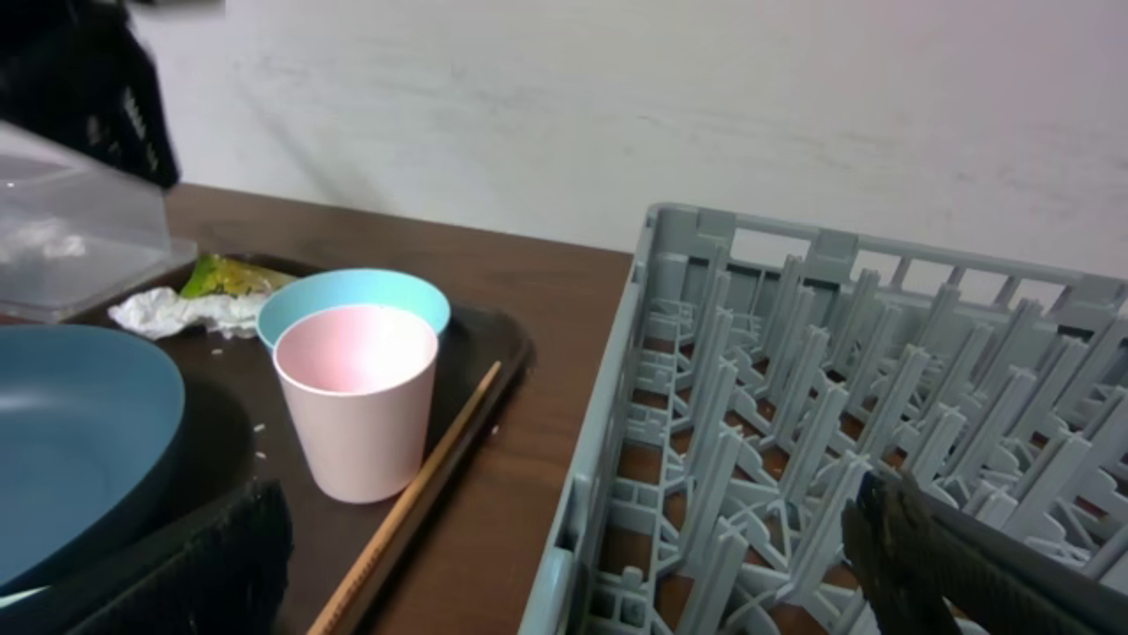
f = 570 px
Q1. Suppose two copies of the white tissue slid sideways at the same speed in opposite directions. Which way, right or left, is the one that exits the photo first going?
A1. Left

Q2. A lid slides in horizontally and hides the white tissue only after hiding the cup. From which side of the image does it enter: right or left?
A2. Right

